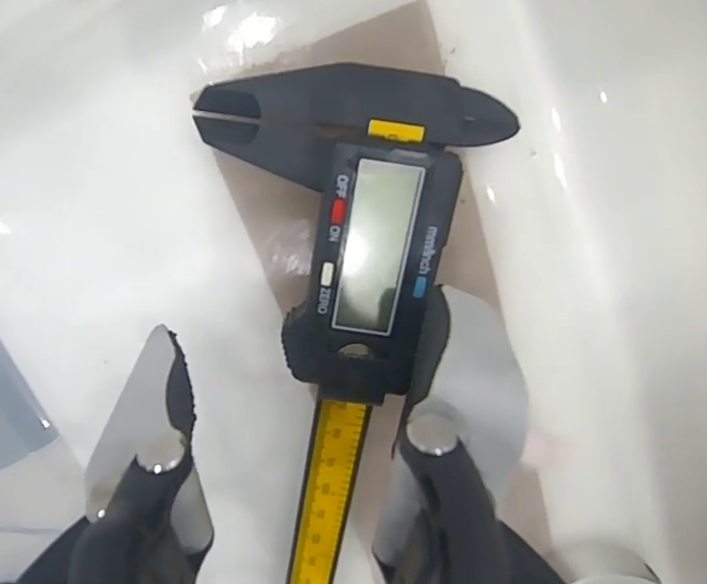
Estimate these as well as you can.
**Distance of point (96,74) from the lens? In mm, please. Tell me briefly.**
Maybe 115 mm.

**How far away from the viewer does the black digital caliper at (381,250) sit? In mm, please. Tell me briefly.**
Roughly 114 mm.

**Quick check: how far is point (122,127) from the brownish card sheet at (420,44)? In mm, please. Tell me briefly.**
Around 74 mm.

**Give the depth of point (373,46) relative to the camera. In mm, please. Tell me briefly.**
I'd estimate 118 mm.

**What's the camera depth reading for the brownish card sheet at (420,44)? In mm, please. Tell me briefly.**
It's about 118 mm away.

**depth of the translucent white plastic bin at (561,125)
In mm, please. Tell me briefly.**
Around 125 mm.

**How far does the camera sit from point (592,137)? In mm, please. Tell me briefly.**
Estimated at 127 mm.

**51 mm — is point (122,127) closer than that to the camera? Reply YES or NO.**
NO.

